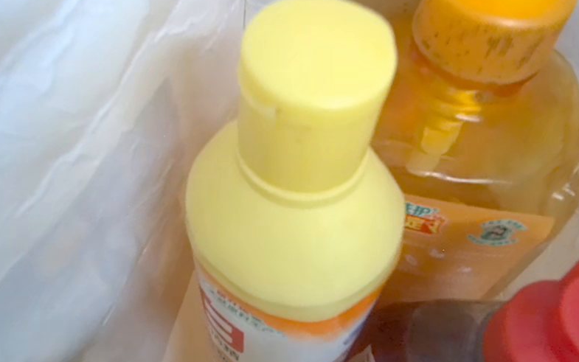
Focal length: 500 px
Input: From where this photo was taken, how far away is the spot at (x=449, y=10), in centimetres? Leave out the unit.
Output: 12.5
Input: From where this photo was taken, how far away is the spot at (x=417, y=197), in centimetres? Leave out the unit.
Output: 14.4
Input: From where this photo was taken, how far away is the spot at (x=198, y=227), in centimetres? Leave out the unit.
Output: 10.5
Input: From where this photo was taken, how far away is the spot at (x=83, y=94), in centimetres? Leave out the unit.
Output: 10.1
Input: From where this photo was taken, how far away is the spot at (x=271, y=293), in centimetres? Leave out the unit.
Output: 10.3
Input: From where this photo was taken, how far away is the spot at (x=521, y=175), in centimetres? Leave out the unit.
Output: 14.6
